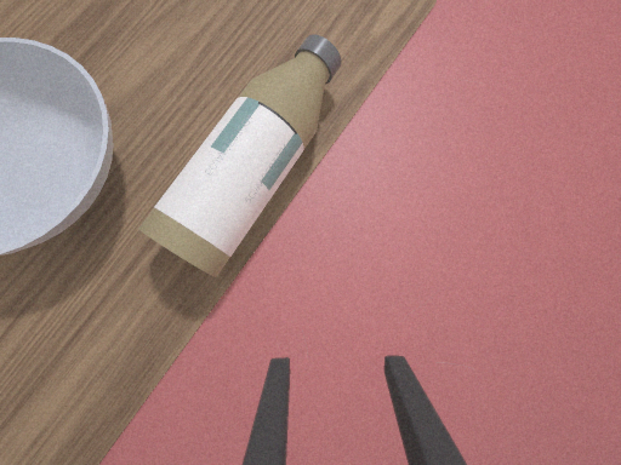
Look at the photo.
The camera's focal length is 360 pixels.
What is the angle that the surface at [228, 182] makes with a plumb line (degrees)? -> About 71°.
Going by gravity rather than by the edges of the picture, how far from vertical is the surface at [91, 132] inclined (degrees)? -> About 49°.
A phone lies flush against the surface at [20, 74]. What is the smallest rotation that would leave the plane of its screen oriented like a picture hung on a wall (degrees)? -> About 31°.
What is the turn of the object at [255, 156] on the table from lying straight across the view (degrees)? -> About 58°.
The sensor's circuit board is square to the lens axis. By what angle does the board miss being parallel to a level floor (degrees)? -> About 13°.
